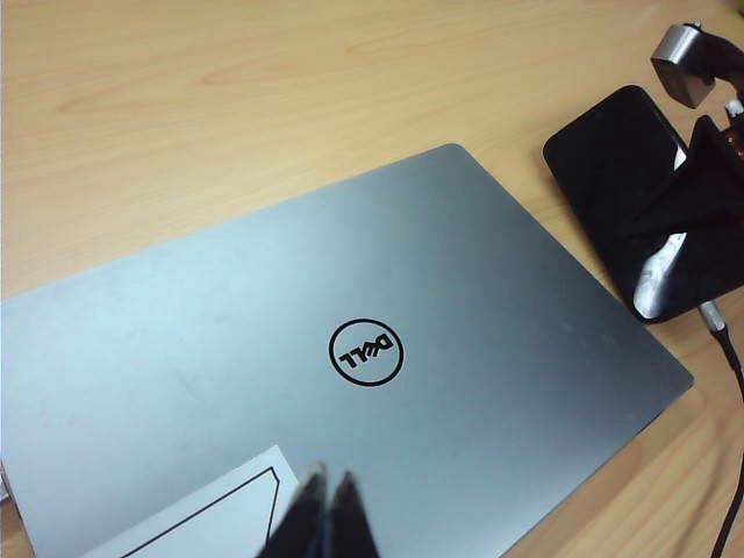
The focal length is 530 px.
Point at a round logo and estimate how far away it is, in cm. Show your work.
Position in the image: (365, 349)
Edge pixels: (329, 352), (402, 352)
Size in the image = 402 - 329 = 73 px
Physical size ≈ 3.9 cm
Depth = focal length * physical size / size in the image = 530 * 3.9 / 73 = 28.3 cm
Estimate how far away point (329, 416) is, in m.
0.26
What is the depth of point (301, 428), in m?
0.25
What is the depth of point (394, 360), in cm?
27.9
